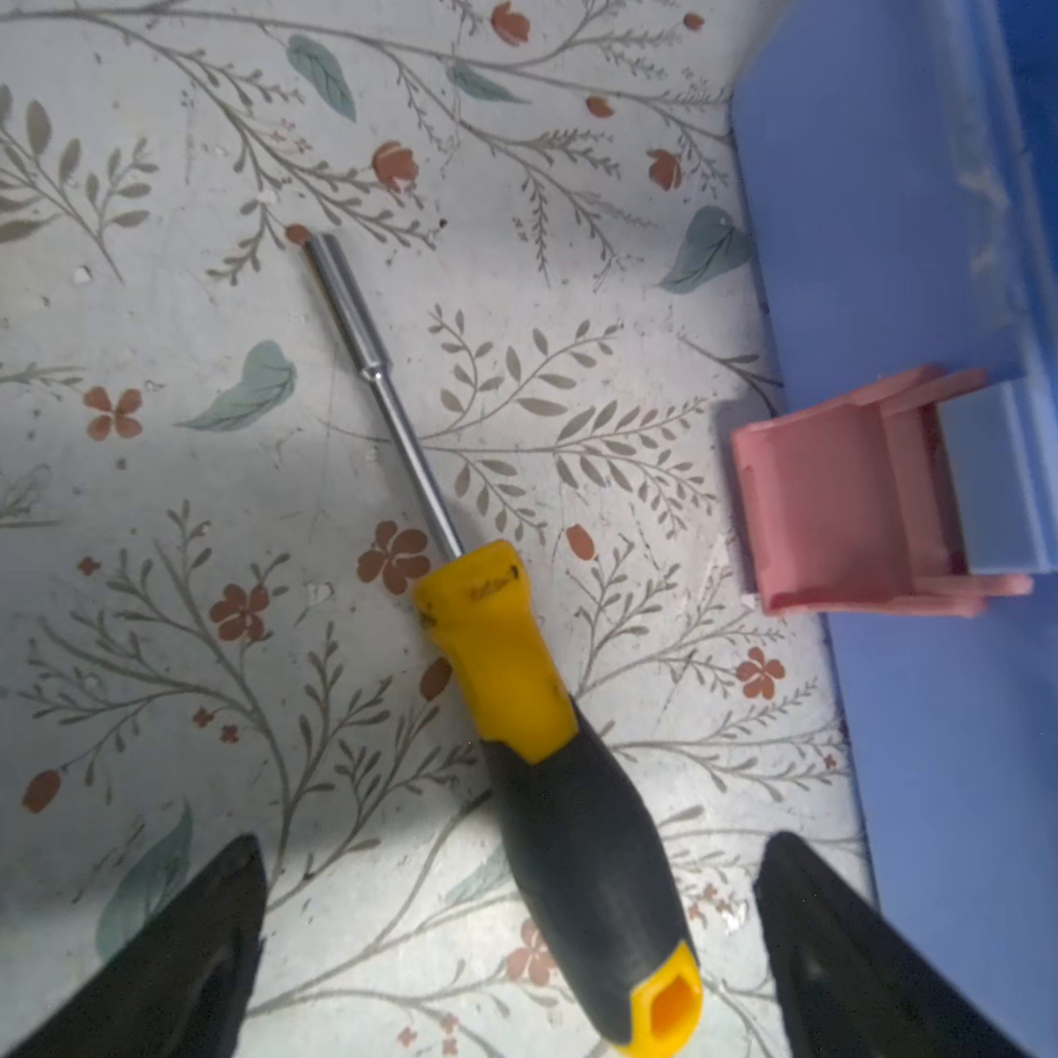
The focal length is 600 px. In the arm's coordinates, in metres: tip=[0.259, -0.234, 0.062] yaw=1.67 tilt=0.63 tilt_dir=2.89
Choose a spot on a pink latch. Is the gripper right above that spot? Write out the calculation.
Pink latch: at (847, 495)
Where the gripper would land: (454, 782)
Error right in the picture ≈ 0.089 m
Error up in the picture ≈ 0.064 m
Picture right, in the arm's axes = (cos(yaw), sin(yaw)) = (cos(1.67), sin(1.67)) = (-0.099, 0.995)
Picture up, in the arm's axes = (-sin(yaw), cos(yaw)) = (-0.995, -0.099)
Move = error right × picture right + error up × picture up = 0.089 × (-0.099, 0.995) + 0.064 × (-0.995, -0.099) = (-0.072, 0.082) m
Target = tip + move = (0.259, -0.234) + (-0.072, 0.082) = (0.187, -0.152) m
Distance to move = √((-0.072)² + 0.082²) = 0.109 m
Lined up (within 0.02 m)? 0.109 ≥ 0.02, so no
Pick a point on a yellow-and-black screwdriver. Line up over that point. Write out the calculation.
Yellow-and-black screwdriver: at (545, 733)
Where the gripper would land: (454, 782)
Error right in the picture ≈ 0.015 m
Error up in the picture ≈ 0.015 m
Picture right, in the arm's axes = (cos(yaw), sin(yaw)) = (cos(1.67), sin(1.67)) = (-0.099, 0.995)
Picture up, in the arm's axes = (-sin(yaw), cos(yaw)) = (-0.995, -0.099)
Move = error right × picture right + error up × picture up = 0.015 × (-0.099, 0.995) + 0.015 × (-0.995, -0.099) = (-0.016, 0.013) m
Target = tip + move = (0.259, -0.234) + (-0.016, 0.013) = (0.243, -0.221) m
Distance to move = √((-0.016)² + 0.013²) = 0.021 m
Lined up before moving (within 0.02 m)? 0.021 ≥ 0.02, so no
